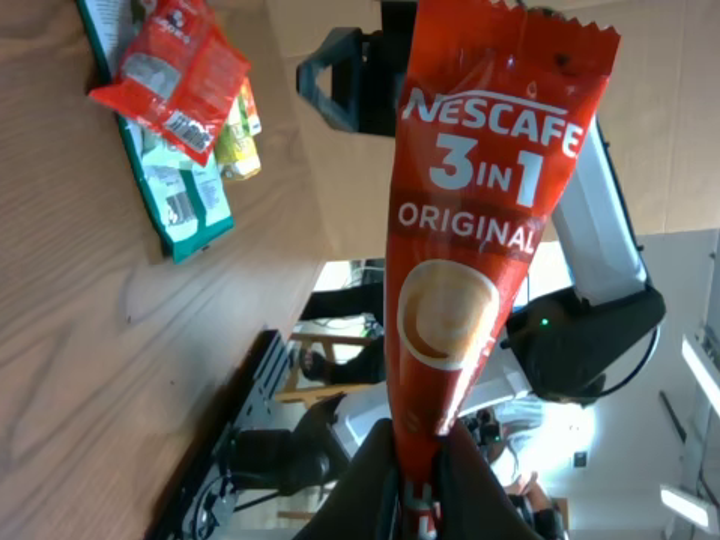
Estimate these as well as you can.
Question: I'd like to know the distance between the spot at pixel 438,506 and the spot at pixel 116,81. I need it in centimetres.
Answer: 47.0 centimetres

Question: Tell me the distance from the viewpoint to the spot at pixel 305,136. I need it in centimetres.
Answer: 93.1 centimetres

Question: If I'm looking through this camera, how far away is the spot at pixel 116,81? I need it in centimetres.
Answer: 44.3 centimetres

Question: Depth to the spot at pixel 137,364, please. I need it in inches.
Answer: 18.4 inches

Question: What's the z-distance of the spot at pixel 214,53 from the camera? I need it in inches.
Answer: 19.2 inches

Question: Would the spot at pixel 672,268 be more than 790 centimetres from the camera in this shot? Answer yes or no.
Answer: no

